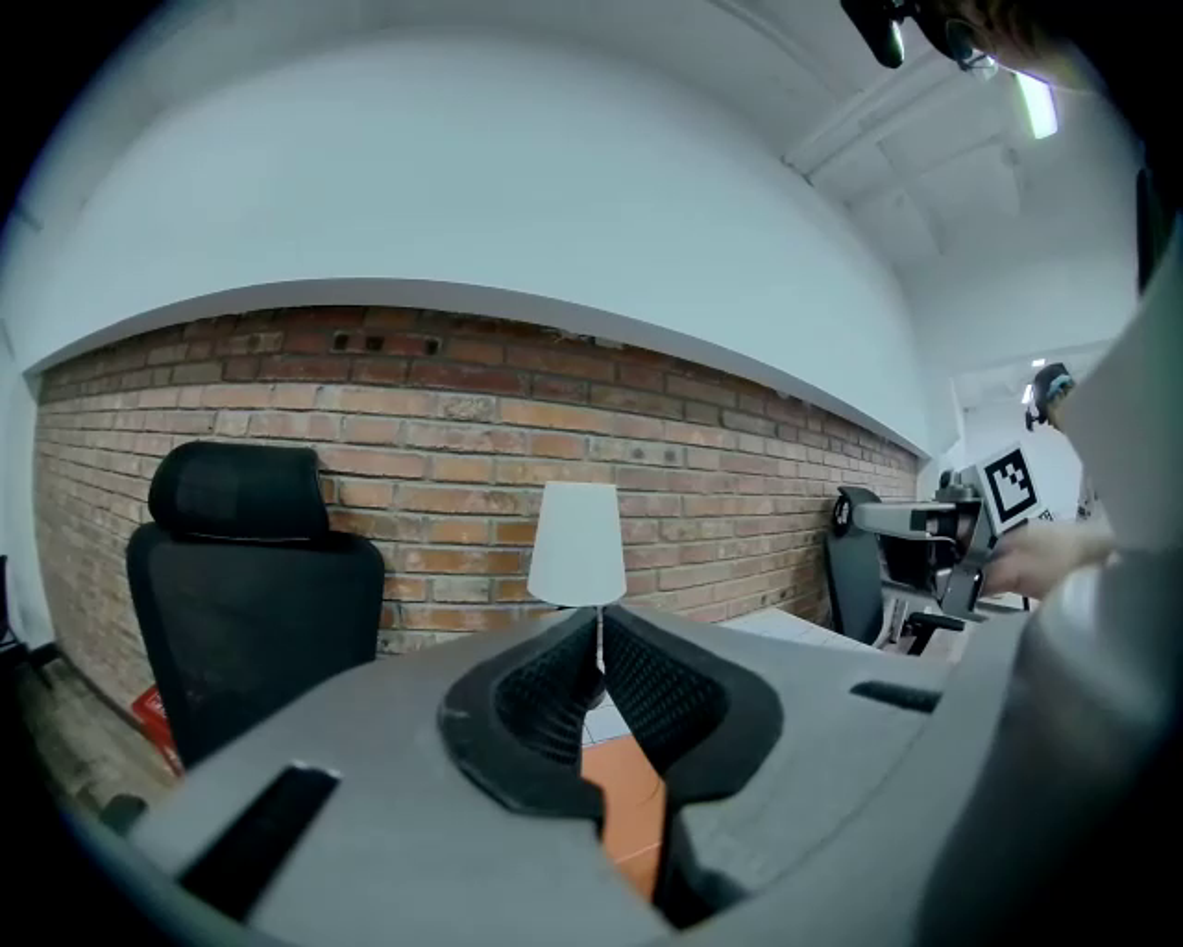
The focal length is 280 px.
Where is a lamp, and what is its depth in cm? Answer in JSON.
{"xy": [577, 566], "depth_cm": 38.5}
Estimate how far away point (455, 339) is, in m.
0.496
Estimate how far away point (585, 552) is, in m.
0.392
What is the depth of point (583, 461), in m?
0.579
